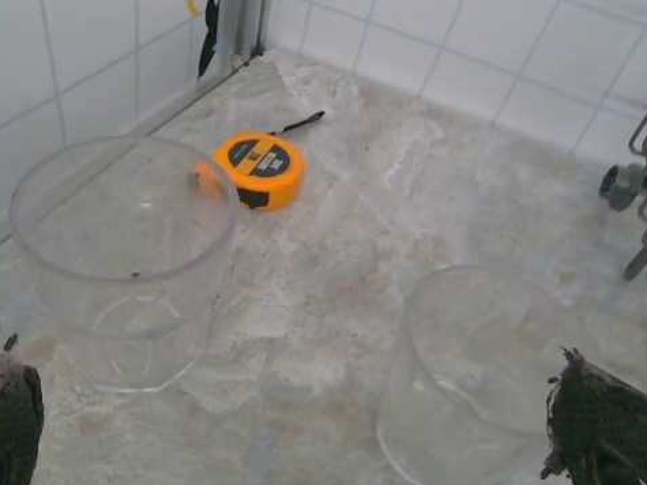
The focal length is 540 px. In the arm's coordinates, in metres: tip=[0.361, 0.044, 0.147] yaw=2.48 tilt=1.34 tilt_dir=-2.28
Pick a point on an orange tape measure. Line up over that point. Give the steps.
Orange tape measure: pixel (262, 169)
Going straight down, the gripper lands: below the picture
Error right in the picture: about 0.000 m
Error up in the picture: about 0.224 m
Picture right, in the arm's axes = (cos(yaw), sin(yaw)) = (cos(2.48), sin(2.48)) = (-0.789, 0.614)
Picture up, in the arm's axes = (-sin(yaw), cos(yaw)) = (-0.614, -0.789)
Move = error right * picture right + error up * picture up = 0.000 * (-0.789, 0.614) + 0.224 * (-0.614, -0.789) = (-0.138, -0.177) m
Goal = tip + move = (0.361, 0.044) + (-0.138, -0.177) = (0.223, -0.133) m
Distance to move = sqrt((-0.138)^2 + (-0.177)^2) = 0.224 m
Lined up before the move (within 0.02 m)? 0.224 >= 0.02, so no
